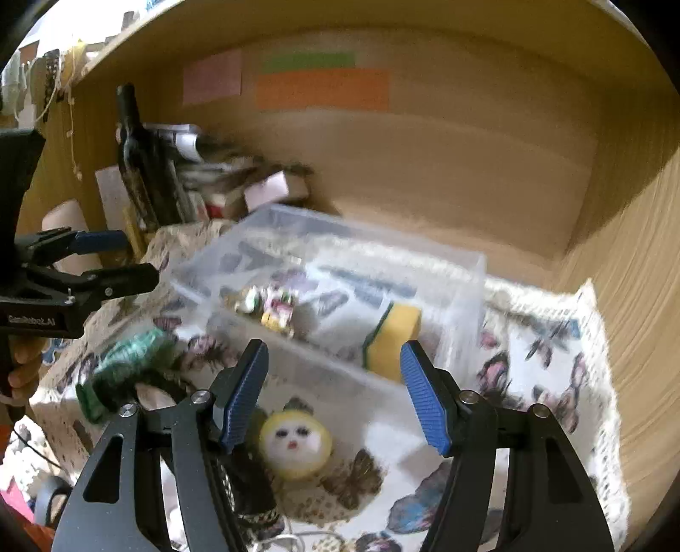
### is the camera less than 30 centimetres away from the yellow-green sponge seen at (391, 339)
yep

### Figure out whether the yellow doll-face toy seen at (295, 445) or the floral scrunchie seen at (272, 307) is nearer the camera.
yellow doll-face toy

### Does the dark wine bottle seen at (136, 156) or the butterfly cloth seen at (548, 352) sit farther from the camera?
dark wine bottle

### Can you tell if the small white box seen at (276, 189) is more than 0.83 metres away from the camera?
nope

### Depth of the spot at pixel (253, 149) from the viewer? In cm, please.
38.7

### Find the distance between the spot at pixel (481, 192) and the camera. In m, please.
0.310

